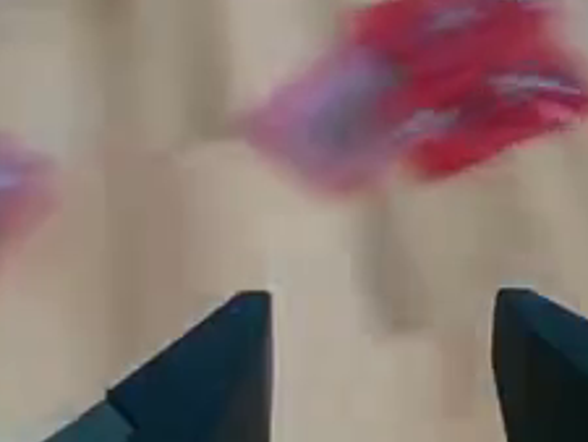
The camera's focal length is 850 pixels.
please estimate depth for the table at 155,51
About 43 centimetres.
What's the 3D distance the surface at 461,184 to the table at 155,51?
About 17 centimetres.
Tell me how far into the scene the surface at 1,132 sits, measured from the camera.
Estimated at 39 centimetres.
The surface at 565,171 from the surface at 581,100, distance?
~5 centimetres
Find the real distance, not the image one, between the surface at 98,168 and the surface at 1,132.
Somewhere around 5 centimetres.
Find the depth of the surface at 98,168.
Somewhere near 39 centimetres.
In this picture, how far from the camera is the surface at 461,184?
That's 40 centimetres.
